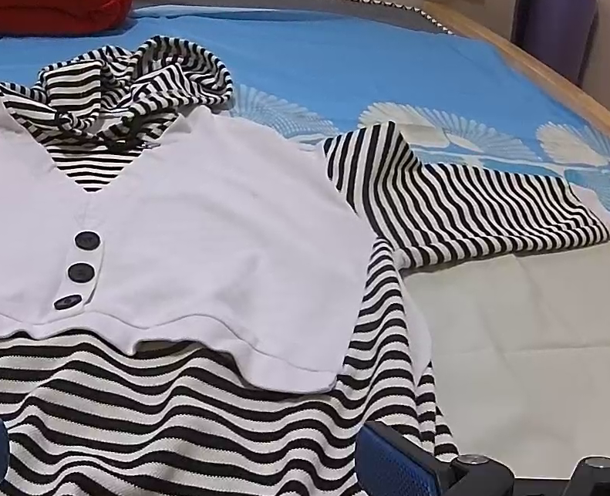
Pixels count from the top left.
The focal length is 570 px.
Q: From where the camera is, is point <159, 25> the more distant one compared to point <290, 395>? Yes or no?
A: Yes.
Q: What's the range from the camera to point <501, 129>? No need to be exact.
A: About 0.87 m.
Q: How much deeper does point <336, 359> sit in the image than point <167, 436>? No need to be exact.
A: About 0.08 m.
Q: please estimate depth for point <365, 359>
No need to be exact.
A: About 0.37 m.
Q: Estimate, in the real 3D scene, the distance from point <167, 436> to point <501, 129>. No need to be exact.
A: About 0.75 m.
